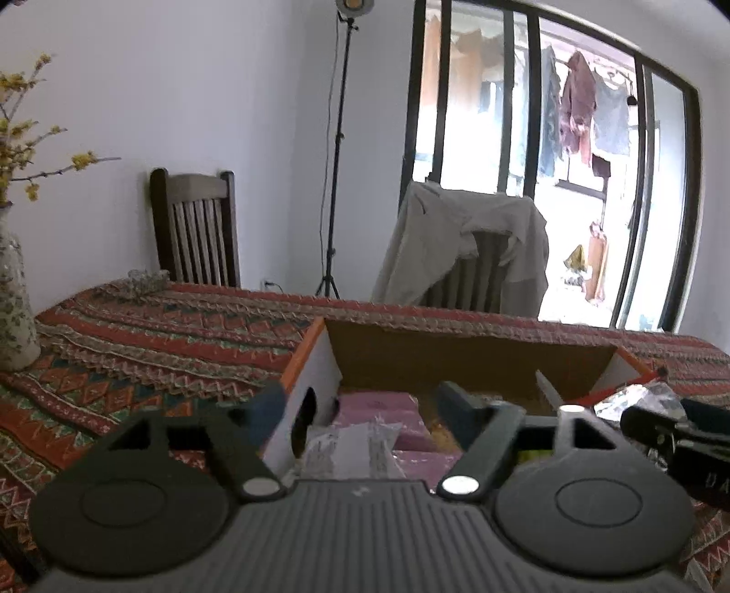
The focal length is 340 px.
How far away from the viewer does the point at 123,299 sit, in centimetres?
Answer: about 48.3 centimetres
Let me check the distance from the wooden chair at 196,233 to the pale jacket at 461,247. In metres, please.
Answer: about 0.794 metres
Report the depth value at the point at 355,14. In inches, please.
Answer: about 46.0 inches
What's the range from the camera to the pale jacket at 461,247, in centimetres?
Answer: about 105.2 centimetres
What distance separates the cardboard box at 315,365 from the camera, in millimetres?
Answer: about 267 millimetres
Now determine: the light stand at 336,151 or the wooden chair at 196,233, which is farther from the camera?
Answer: the light stand
